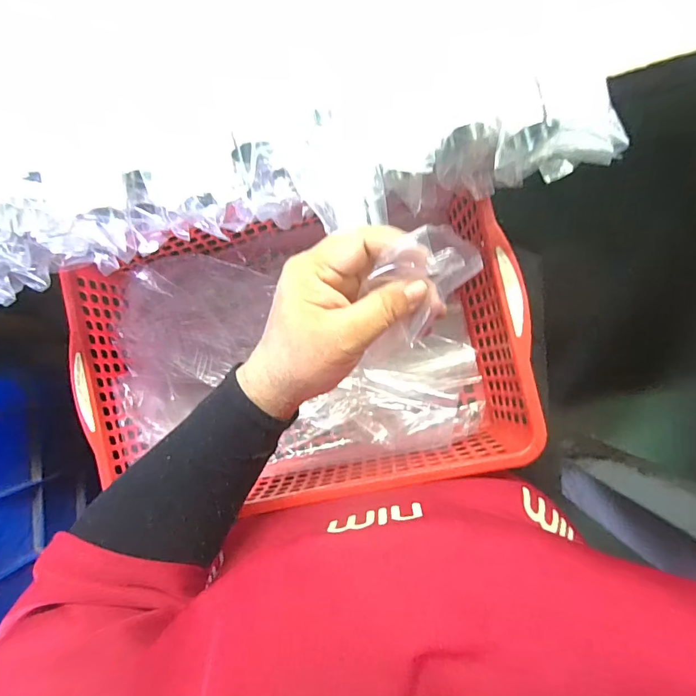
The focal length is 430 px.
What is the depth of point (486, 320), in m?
0.342
